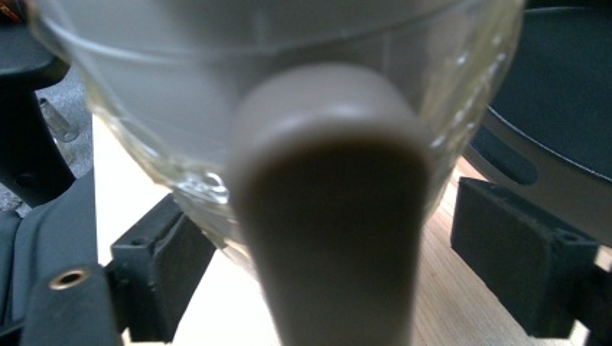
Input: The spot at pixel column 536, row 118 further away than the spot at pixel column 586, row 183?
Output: yep
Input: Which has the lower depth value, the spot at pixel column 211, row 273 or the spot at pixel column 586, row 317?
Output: spot at pixel column 586, row 317
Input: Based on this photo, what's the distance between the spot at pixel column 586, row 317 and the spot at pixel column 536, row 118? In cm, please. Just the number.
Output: 18.4
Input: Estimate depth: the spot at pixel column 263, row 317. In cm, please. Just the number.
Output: 15.0
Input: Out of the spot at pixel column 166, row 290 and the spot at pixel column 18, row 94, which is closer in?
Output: spot at pixel column 166, row 290
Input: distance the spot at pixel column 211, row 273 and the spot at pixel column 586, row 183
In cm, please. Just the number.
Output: 18.2
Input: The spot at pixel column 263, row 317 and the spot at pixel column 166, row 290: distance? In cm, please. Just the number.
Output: 9.6
